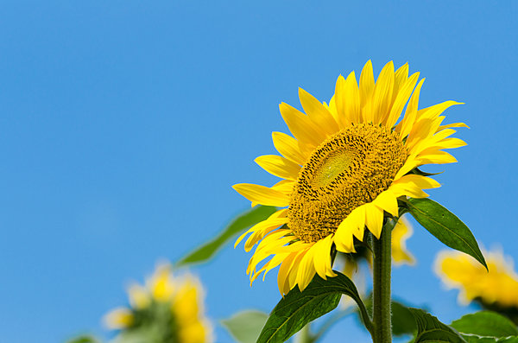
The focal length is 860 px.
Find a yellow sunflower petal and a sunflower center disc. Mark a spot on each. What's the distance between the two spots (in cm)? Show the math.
Yellow sunflower petal: pixel (383, 93), depth ≈ 63.5 cm
Sunflower center disc: pixel (343, 178), depth ≈ 62.2 cm
Gap across the image ≈ 6.9 cm
Depth gap = 63.5 − 62.2 = 1.3 cm
Total distance = √(gap across the image² + depth gap²) = √(6.9² + 1.3²) = 7.0 cm
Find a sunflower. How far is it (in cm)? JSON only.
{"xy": [344, 171], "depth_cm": 62.7}
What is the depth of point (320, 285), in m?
0.58
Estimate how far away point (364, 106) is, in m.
0.64
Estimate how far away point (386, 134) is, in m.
0.63
